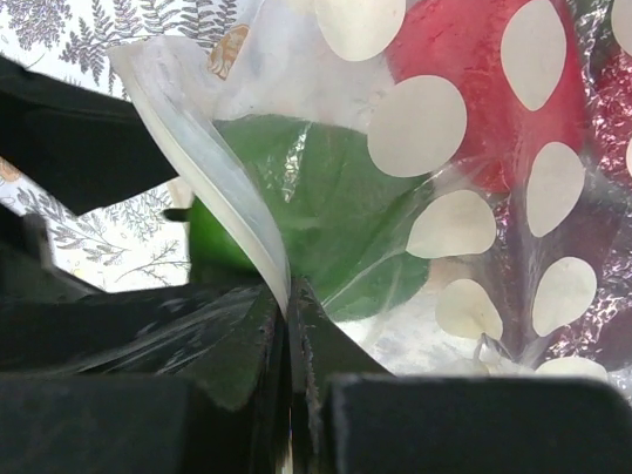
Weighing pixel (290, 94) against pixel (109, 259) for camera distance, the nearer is pixel (290, 94).
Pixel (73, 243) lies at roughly 36.2 cm from the camera.
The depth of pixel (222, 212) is 12.8 cm.
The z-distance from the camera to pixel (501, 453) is 3.2 cm.
